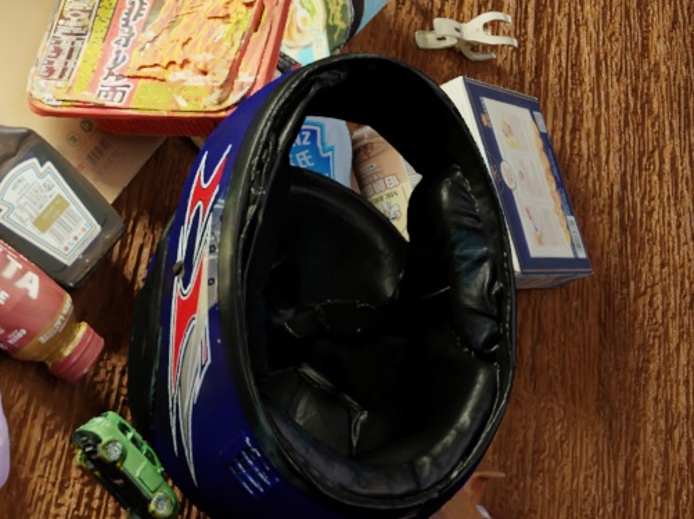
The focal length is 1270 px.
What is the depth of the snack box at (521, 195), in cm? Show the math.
Edge pixels: (479, 81), (557, 286)
Physical size ≈ 19.9 cm
Apparent size = √((557 - 479)² + (286 - 81)²) = 219 px
Distance from the camera = focal length · physical size / apparent size = 1270 · 19.9 / 219 = 115.4 cm
